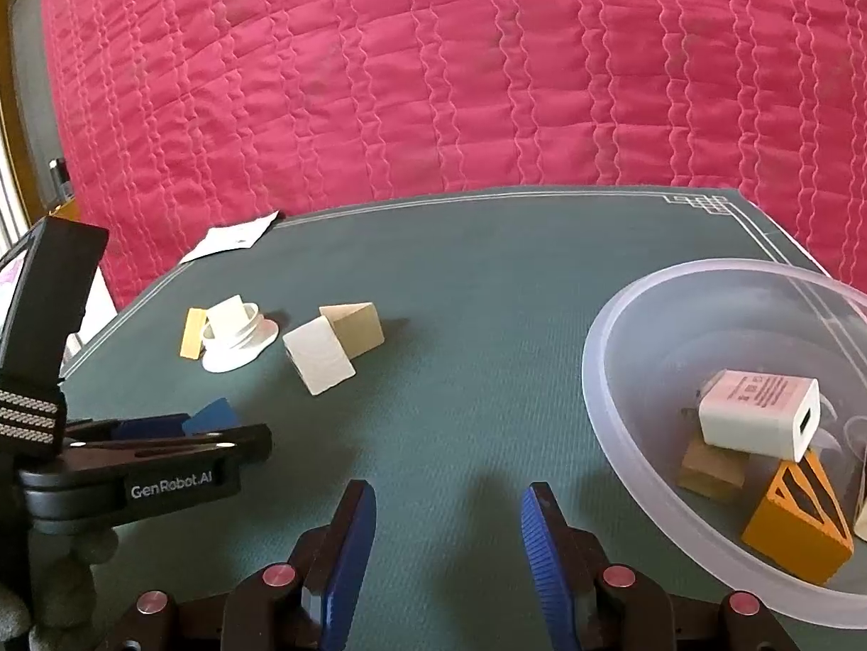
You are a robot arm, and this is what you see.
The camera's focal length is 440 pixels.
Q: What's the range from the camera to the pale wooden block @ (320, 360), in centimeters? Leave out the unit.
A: 25.2
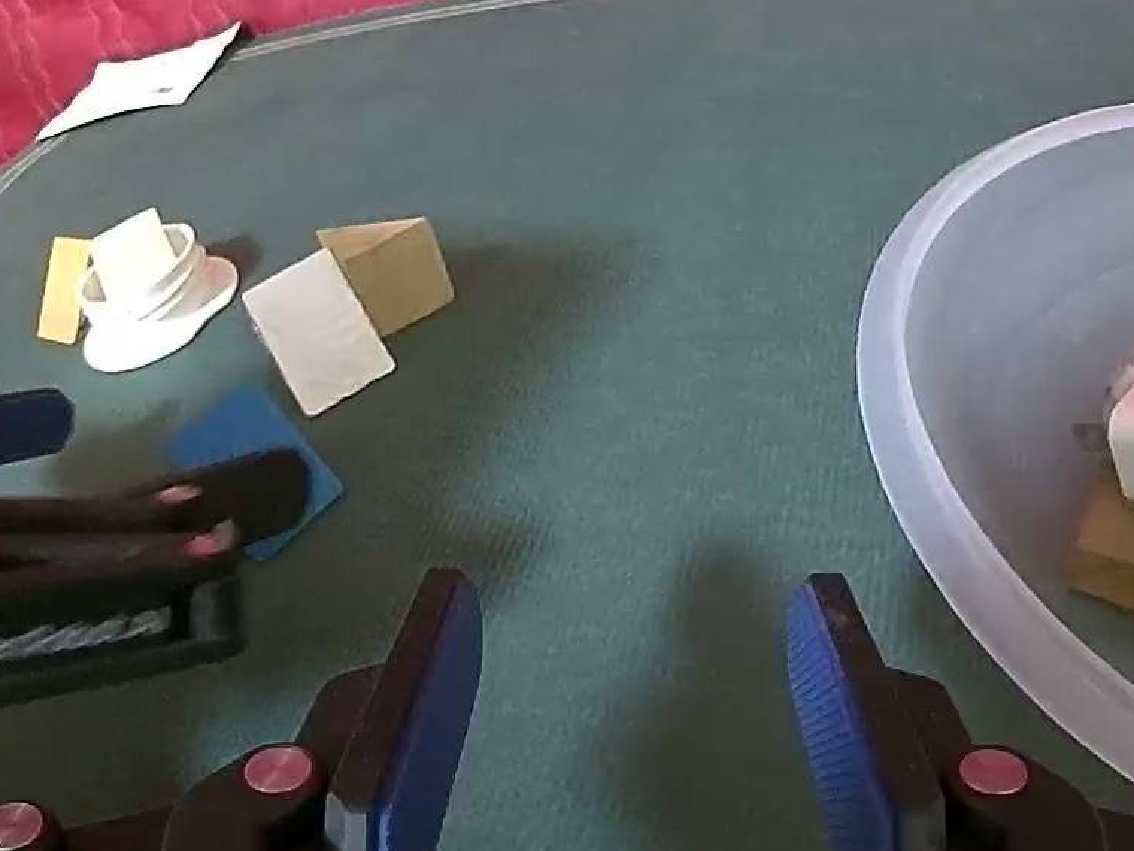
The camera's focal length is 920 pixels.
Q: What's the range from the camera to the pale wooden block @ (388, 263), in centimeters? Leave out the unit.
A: 26.0
